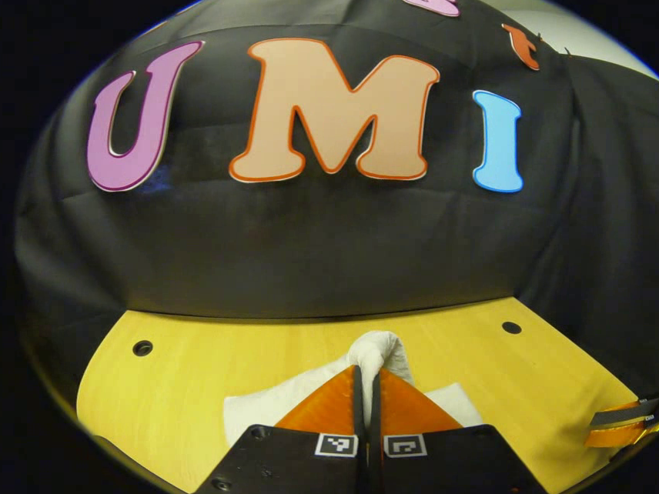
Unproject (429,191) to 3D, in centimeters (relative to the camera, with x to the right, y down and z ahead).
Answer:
(17.8, -11.7, 41.2)

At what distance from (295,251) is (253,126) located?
24.4 centimetres

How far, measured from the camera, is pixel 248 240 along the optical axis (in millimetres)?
402

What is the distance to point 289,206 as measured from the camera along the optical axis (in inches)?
15.23

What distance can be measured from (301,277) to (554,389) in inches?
22.58

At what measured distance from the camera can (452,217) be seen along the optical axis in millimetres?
439

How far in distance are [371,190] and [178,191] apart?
0.321 m

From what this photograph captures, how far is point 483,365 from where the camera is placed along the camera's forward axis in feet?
1.159

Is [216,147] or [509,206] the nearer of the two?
[216,147]

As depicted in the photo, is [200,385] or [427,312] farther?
[427,312]

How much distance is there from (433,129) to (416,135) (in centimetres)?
4.0

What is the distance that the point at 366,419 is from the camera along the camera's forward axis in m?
0.080

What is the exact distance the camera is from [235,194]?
362 mm

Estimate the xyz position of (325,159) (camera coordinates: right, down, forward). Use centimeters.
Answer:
(-1.1, -15.3, 36.0)

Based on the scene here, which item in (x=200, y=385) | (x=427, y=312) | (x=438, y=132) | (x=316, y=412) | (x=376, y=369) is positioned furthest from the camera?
(x=427, y=312)

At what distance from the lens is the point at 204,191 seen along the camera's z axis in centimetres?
35.0

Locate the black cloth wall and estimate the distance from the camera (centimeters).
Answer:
[341, 241], 42.9 centimeters

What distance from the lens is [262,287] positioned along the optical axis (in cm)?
44.7
